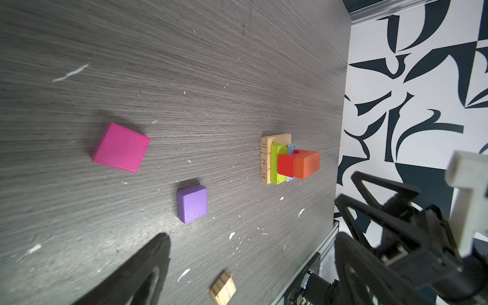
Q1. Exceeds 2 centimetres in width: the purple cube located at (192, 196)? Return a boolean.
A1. true

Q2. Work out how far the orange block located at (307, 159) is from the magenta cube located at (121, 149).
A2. about 21.7 centimetres

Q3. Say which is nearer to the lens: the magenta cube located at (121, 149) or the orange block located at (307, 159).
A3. the magenta cube

